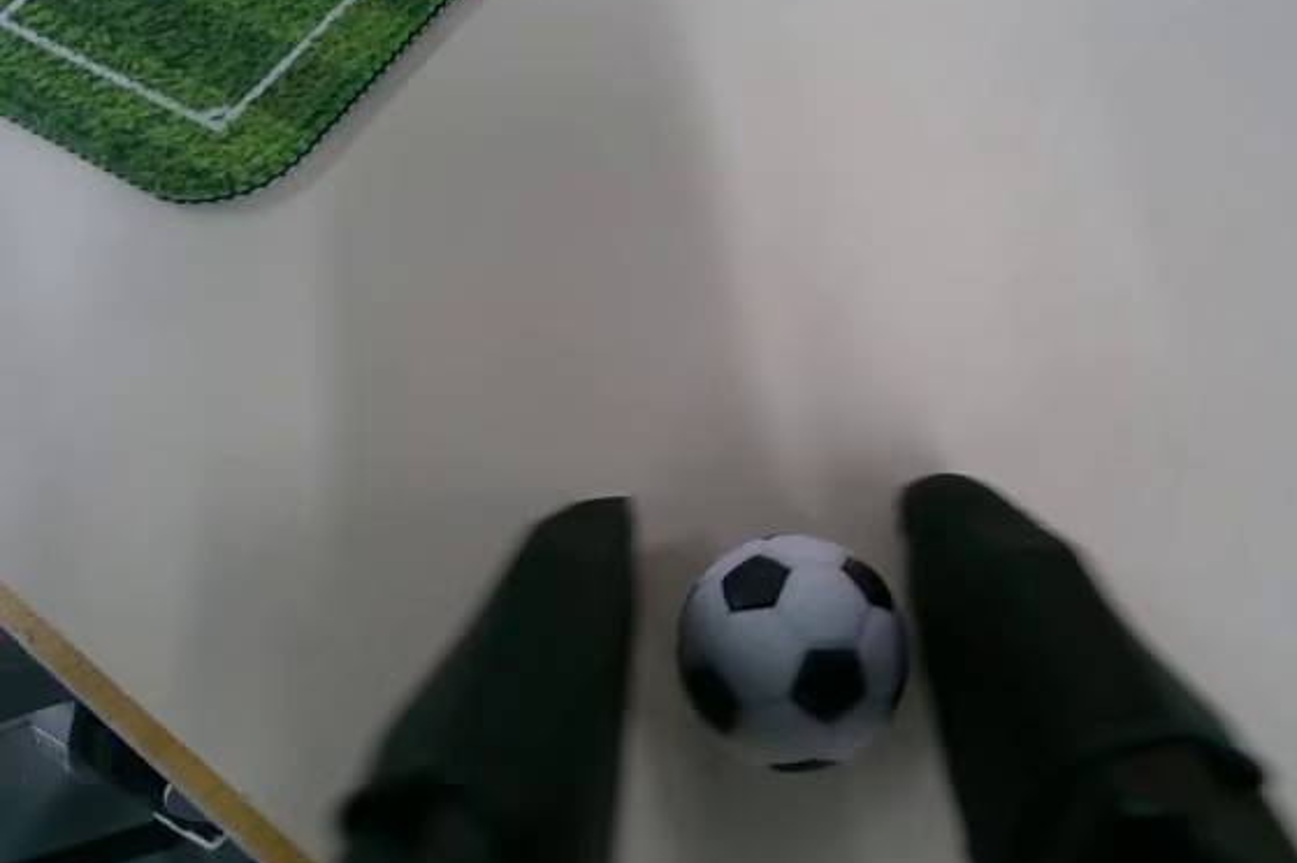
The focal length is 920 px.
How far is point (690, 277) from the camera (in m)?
0.120
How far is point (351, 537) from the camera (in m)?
0.108
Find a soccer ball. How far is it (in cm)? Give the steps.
Pixel: (790, 646)
Edges: (710, 567), (877, 735)
Size in pixels = sqrt((877 - 710)^2 + (735 - 567)^2) = 237 px
Physical size ≈ 2.2 cm
Depth = focal length * physical size / size in pixels = 920 * 2.2 / 237 = 8.5 cm
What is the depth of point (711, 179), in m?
0.126
